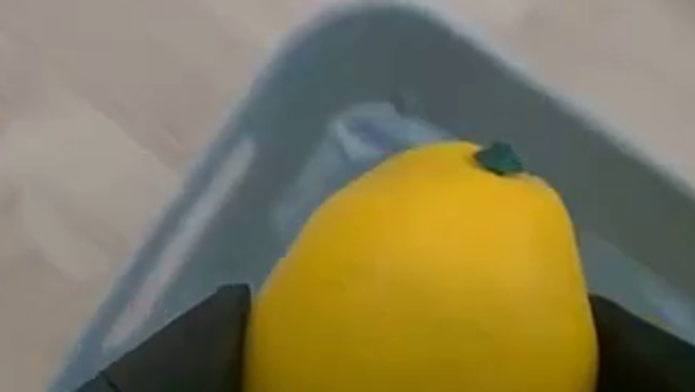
> What's the additional depth of the spot at (29, 202) compared with the spot at (592, 369)?
About 131 mm
> What is the Euclidean distance between the spot at (503, 390) and the spot at (29, 202)?
About 184 mm
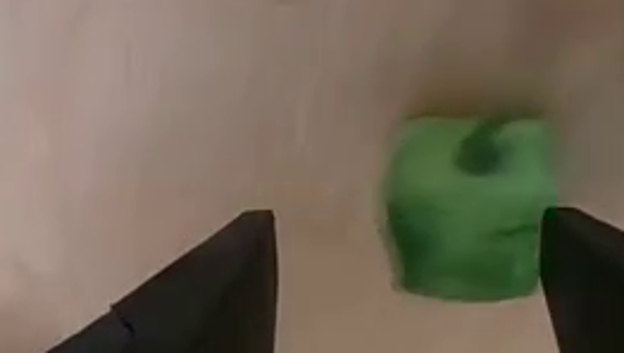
> What's the additional depth of the spot at (439, 206) compared with the spot at (608, 239)?
About 22 mm
> What is the Euclidean distance between the spot at (608, 239) and the spot at (132, 261)?
About 93 mm
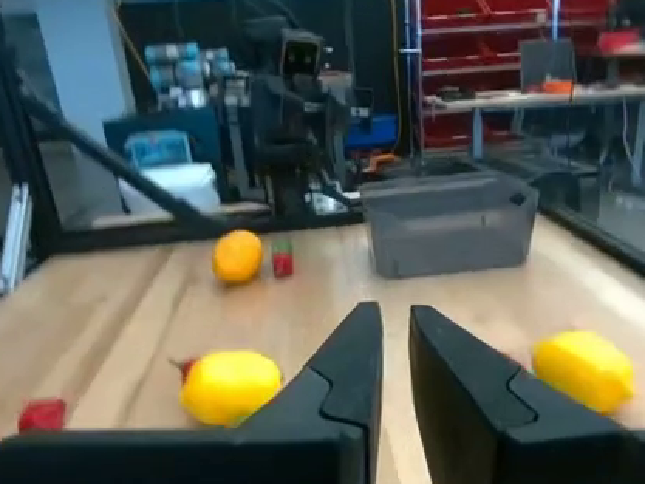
> What's the additional depth of the spot at (195, 67) compared with the spot at (36, 310)?
About 2212 mm
> What is the Euclidean distance between the spot at (639, 345) and the spot at (36, 310)?
About 611 mm
